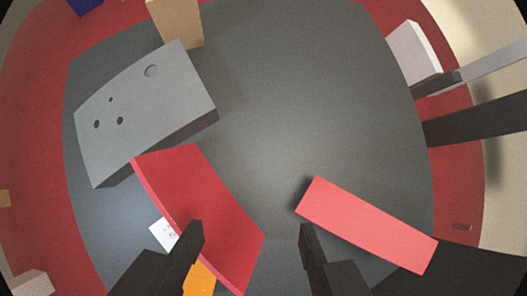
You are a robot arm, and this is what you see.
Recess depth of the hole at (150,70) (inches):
0.2 in
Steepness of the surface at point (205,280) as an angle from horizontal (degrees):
0 deg
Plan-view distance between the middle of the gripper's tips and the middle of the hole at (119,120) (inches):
8.1 in
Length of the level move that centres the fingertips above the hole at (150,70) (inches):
8.9 in
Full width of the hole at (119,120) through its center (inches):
0.5 in
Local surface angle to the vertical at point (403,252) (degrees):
66 deg
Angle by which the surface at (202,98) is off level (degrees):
0 deg
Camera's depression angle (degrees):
79 deg
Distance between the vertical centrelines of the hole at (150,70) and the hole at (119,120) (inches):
3.2 in
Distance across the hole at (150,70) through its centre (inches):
0.9 in
